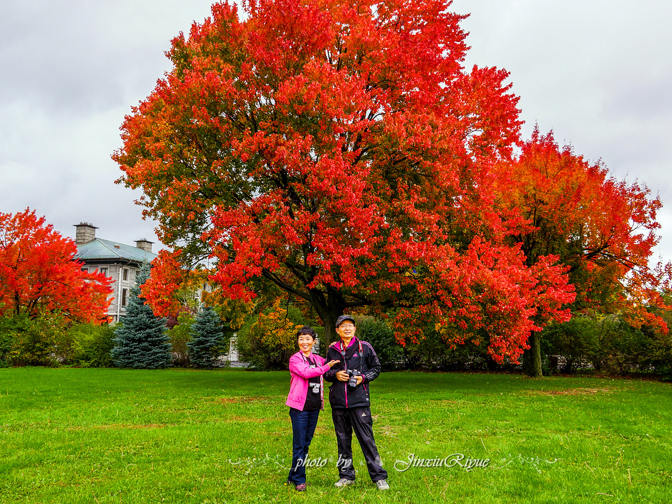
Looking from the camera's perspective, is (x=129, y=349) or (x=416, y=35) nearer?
(x=416, y=35)

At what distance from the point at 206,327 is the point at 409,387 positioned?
15.4 meters

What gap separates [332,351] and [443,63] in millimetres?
11719

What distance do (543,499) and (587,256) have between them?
51.9ft

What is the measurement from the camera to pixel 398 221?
13.2 meters

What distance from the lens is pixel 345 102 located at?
451 inches

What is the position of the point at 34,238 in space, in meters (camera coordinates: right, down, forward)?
(-16.06, -0.74, 26.99)

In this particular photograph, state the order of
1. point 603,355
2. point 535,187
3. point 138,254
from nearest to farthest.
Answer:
point 535,187
point 603,355
point 138,254

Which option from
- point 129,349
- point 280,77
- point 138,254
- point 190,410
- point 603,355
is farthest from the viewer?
point 138,254

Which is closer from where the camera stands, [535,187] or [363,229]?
[363,229]

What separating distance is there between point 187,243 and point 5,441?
8386 millimetres

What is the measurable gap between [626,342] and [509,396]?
11.3 m

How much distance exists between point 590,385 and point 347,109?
488 inches

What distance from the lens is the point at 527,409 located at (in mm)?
10054

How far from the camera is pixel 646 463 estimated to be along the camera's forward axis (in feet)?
19.2

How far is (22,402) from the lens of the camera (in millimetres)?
10905

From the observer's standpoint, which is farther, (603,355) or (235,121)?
(603,355)

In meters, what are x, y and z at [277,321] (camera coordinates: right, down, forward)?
(-2.25, 2.70, 19.57)

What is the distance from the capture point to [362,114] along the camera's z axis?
1369 cm

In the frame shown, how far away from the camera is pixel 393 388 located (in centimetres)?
1451

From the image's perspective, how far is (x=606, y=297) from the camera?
19.0 metres

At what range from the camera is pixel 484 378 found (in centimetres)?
1898

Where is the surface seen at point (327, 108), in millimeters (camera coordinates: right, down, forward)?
(-185, -3272, 11425)
